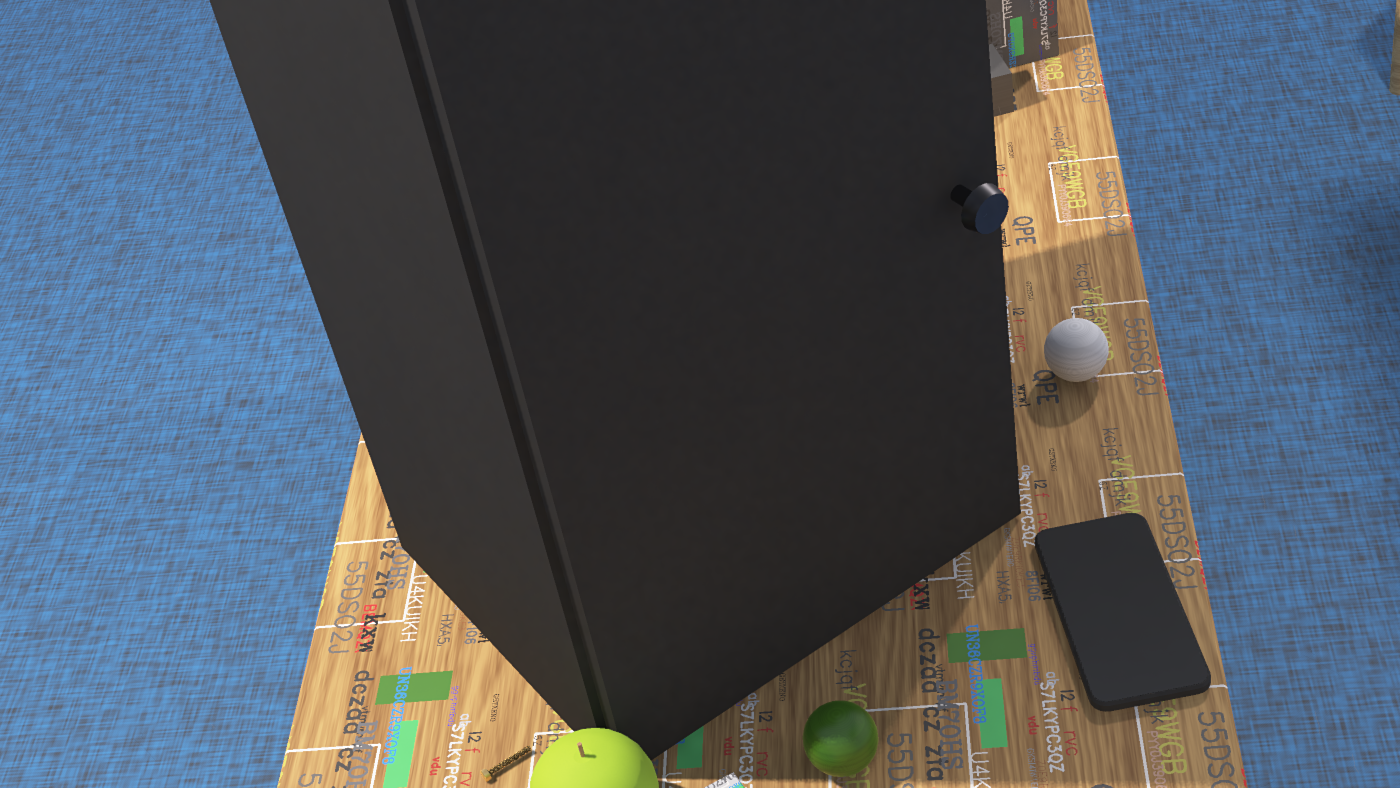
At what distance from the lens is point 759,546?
1.157 metres

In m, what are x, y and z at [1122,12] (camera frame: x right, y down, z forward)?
(0.648, -0.585, 3.139)

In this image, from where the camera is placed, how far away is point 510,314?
0.964 meters

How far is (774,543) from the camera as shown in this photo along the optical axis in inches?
45.80

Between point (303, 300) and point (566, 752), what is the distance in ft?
6.139

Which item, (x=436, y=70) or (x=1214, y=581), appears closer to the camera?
(x=436, y=70)

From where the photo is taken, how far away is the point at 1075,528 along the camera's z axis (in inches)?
50.08

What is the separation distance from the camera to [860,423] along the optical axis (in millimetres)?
1158

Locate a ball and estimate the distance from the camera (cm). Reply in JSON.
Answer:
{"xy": [1076, 349], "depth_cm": 135.6}

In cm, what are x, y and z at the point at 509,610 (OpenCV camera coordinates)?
(-11.2, 12.7, 120.5)

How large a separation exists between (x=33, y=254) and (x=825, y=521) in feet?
7.262

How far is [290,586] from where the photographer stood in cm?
246.7

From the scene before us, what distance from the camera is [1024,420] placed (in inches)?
53.71

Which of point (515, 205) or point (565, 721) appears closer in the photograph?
point (515, 205)

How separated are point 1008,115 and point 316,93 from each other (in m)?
0.760

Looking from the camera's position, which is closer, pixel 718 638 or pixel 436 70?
pixel 436 70

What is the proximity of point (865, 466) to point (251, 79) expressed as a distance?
0.404m

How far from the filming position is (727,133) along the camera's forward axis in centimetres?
99.1

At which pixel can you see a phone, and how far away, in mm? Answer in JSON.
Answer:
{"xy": [1121, 613], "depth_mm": 1215}
